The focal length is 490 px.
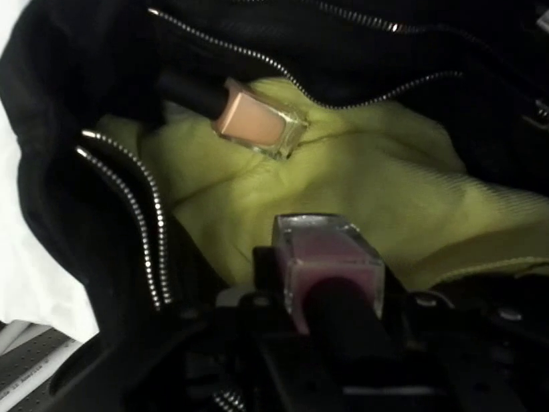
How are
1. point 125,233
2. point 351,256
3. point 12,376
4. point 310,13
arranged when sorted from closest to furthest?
1. point 351,256
2. point 125,233
3. point 310,13
4. point 12,376

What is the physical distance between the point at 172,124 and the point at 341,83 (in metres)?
0.099

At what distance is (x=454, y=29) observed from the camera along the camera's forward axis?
211mm

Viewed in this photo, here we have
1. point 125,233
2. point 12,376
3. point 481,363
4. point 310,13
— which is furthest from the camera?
point 12,376

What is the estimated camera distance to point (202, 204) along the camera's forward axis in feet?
0.920

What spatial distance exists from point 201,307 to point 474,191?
0.179 m

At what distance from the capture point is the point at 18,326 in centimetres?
92.8

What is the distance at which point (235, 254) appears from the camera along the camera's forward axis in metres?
0.275

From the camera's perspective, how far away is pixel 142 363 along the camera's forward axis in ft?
0.323

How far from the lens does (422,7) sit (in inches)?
8.07

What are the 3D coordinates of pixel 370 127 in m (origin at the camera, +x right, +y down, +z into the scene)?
(0.049, -0.041, 0.262)

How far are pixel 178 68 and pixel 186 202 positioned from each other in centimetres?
8.0

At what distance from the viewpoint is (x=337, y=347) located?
4.46 inches

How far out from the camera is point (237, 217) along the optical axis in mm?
278

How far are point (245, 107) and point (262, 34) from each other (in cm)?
3.8

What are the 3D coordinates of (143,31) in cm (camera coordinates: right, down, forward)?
(-5.8, -7.6, 21.1)

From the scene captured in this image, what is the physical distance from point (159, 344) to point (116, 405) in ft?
0.065

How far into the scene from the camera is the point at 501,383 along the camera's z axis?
0.094 m

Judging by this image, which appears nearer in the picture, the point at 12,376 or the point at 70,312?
the point at 70,312

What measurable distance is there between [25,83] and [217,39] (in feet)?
0.307

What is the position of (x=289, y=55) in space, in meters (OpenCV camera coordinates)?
(0.006, -0.069, 0.229)

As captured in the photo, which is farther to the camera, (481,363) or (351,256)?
(351,256)

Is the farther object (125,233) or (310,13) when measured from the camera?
(310,13)
